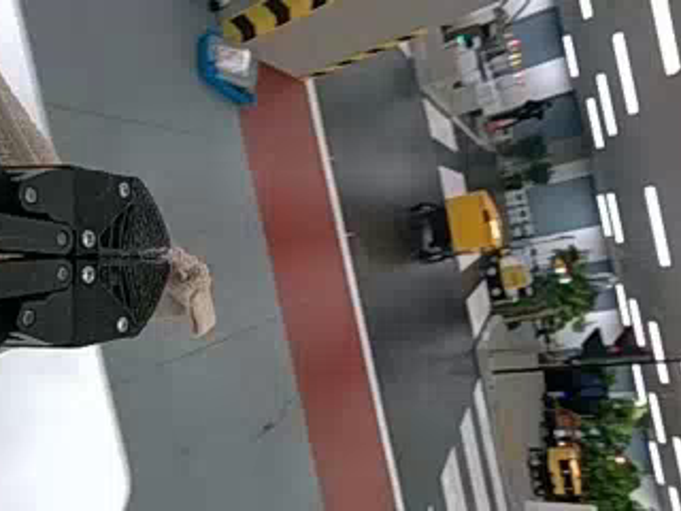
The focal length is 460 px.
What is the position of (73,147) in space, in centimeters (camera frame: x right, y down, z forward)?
(-78.8, -31.7, 132.4)

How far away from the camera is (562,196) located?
45.736 feet

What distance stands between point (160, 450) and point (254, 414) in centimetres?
49.2

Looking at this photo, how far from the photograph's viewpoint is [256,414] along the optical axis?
185.9 cm

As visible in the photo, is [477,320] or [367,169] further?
[477,320]

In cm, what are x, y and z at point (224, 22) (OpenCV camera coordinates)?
(-53.9, -108.0, 210.5)

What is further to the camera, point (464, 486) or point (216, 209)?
point (464, 486)

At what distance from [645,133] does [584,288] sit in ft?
9.262

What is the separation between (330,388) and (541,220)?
1343.3cm

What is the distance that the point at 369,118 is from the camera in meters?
4.005

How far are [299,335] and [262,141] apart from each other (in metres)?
0.985

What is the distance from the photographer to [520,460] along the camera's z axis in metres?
7.537

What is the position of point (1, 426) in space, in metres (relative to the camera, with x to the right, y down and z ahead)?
(-0.255, 0.129, 0.335)

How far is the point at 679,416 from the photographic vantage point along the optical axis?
8.422m

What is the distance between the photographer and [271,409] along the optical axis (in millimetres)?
1951

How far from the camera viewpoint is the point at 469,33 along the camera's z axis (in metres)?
9.578

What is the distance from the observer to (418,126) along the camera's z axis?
5.774 meters

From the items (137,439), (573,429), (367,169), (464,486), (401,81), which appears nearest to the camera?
(137,439)

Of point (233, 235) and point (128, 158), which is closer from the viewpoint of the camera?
point (128, 158)

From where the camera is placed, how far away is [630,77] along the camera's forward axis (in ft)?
22.874

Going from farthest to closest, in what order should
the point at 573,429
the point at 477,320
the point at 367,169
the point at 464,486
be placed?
the point at 573,429, the point at 477,320, the point at 464,486, the point at 367,169

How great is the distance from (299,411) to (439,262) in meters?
3.577

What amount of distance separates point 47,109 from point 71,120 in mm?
72
